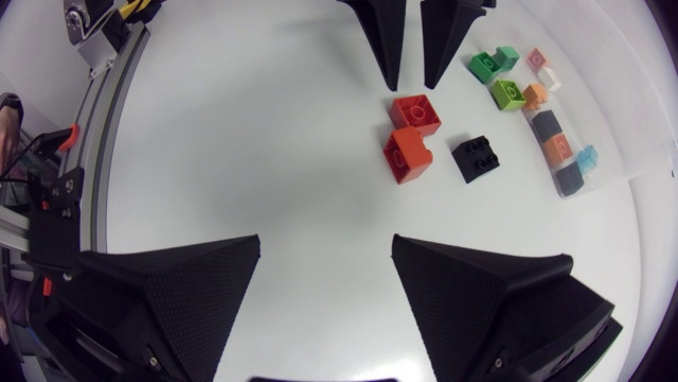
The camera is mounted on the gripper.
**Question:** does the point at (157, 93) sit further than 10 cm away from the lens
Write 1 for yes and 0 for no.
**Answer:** 1

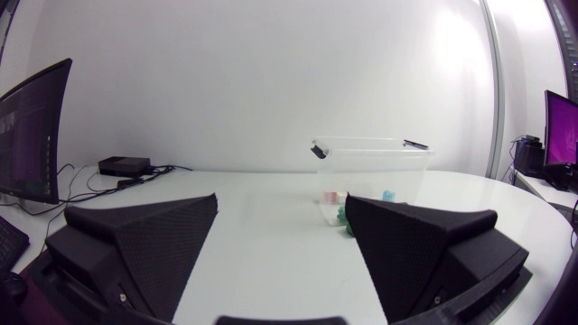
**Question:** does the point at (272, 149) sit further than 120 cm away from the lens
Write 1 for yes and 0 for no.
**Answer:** 0

